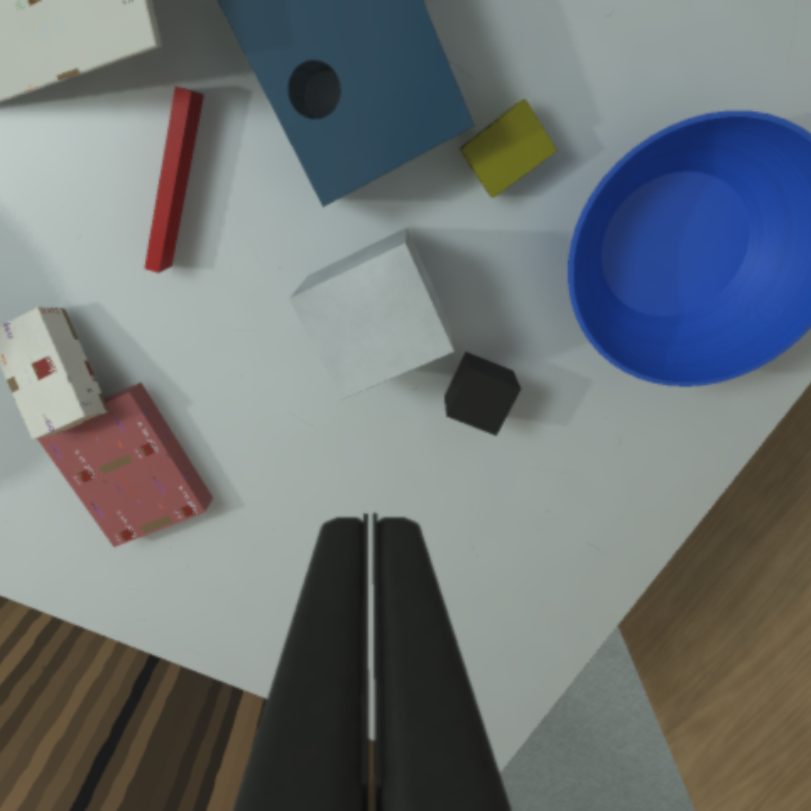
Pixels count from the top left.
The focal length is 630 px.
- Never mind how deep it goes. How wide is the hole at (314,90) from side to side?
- about 2.6 cm
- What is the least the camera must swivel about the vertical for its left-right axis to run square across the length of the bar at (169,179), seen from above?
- about 17°
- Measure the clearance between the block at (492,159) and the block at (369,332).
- about 4.8 cm
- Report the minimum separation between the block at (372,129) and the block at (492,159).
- about 0.6 cm
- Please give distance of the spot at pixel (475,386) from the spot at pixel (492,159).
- about 12.4 cm
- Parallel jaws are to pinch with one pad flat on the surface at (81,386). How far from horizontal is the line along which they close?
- about 1°
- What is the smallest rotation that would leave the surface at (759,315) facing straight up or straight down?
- about 57°
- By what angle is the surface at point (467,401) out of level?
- about 1°
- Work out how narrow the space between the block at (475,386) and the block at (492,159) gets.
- about 9.3 cm
